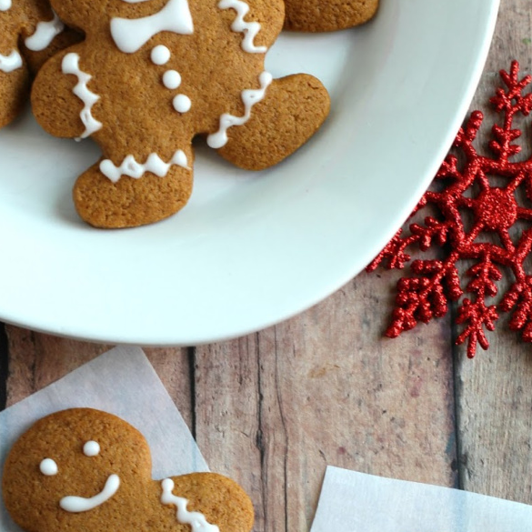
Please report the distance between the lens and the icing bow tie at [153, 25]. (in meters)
around 0.439 meters

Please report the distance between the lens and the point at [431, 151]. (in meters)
around 0.442 meters

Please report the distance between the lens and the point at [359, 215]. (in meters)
around 0.445 meters

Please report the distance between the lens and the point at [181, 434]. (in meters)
around 0.478 meters

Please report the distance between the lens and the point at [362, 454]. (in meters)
around 0.481 meters

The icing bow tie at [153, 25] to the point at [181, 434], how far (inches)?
around 5.1 inches

